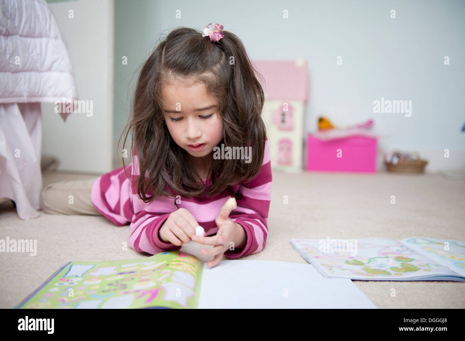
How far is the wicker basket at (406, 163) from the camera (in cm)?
235.2
